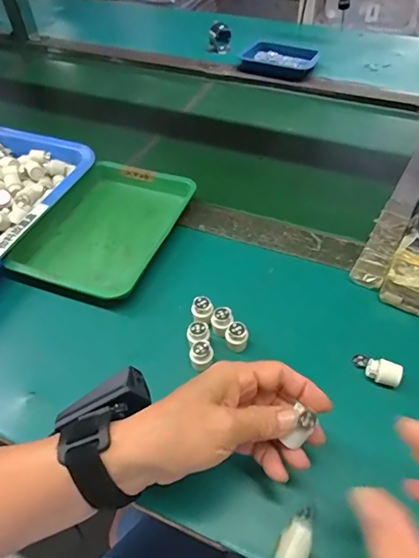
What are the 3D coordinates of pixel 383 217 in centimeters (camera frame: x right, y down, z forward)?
(21.8, -7.7, 51.7)

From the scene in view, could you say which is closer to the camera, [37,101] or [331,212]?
[331,212]

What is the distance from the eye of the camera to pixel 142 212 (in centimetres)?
54.6

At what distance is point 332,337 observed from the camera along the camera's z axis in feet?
1.358

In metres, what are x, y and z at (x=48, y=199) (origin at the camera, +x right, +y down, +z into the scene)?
(-0.201, -0.099, 0.516)

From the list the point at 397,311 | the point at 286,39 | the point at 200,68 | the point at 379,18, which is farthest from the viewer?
the point at 379,18

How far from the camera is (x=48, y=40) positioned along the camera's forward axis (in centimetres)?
97.8

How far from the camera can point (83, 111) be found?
31.85 inches

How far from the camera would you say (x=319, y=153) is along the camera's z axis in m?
0.652

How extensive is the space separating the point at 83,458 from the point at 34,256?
1.006 ft

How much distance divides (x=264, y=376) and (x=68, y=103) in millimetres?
748

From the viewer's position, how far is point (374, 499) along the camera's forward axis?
197mm

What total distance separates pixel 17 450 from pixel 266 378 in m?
0.175

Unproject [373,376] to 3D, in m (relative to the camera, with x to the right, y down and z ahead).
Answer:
(0.148, 0.088, 0.372)

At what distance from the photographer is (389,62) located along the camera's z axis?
0.886 m

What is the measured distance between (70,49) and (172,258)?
2.492 feet

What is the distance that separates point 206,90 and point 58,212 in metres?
0.443

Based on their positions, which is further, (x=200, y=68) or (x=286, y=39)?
(x=286, y=39)

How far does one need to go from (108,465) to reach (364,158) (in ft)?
1.844

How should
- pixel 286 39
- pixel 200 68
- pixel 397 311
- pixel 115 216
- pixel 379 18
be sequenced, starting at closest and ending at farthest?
pixel 397 311, pixel 115 216, pixel 200 68, pixel 286 39, pixel 379 18

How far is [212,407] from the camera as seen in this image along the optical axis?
0.262 metres

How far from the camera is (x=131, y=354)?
0.422 metres

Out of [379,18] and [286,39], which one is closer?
[286,39]
